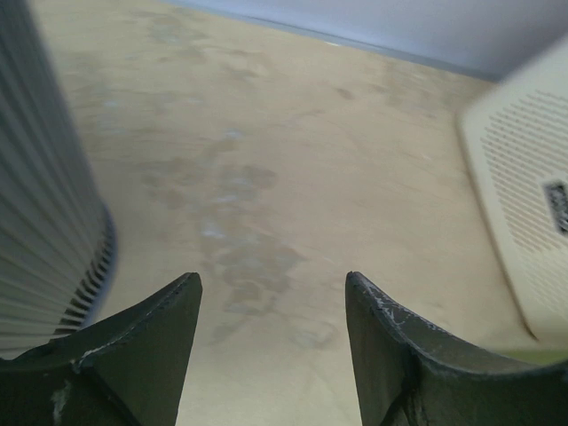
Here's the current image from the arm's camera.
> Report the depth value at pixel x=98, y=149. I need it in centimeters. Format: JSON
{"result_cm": 33.1}
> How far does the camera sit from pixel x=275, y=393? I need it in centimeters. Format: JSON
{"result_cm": 33.5}
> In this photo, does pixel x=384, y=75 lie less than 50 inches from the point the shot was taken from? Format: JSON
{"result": true}
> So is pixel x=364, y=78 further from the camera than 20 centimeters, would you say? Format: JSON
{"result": true}
